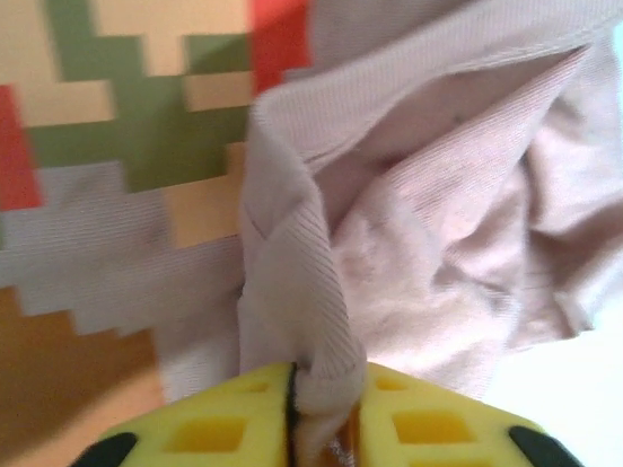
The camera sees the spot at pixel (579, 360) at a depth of 18 centimeters.
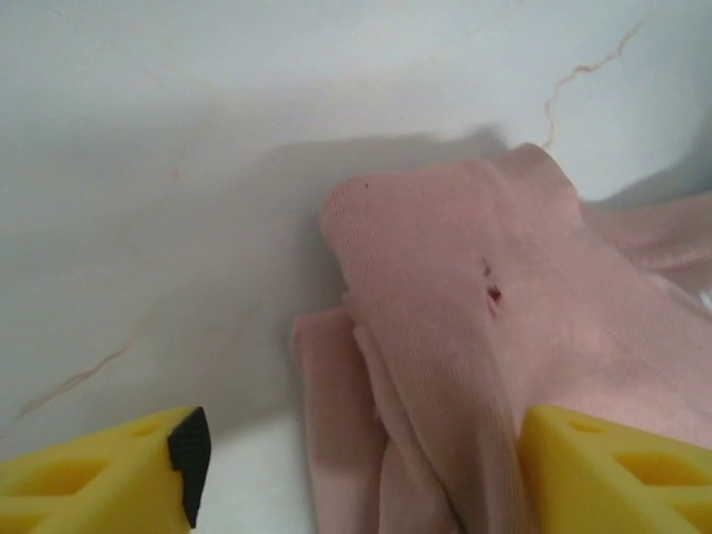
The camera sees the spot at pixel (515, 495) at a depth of 9 centimeters.
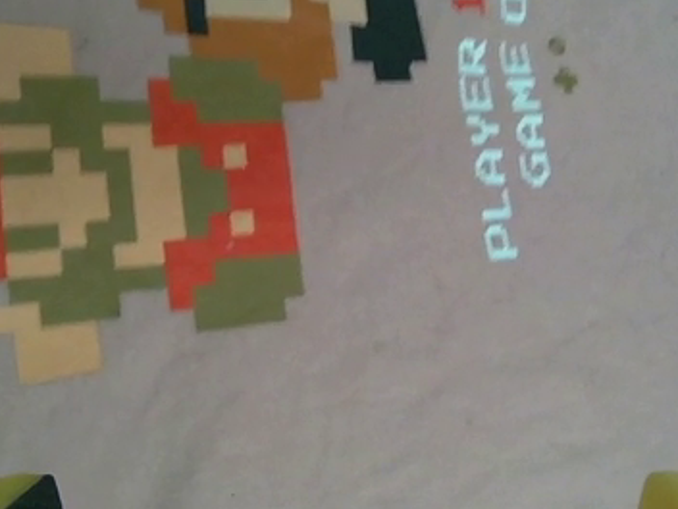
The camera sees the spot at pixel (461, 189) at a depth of 26 centimeters.
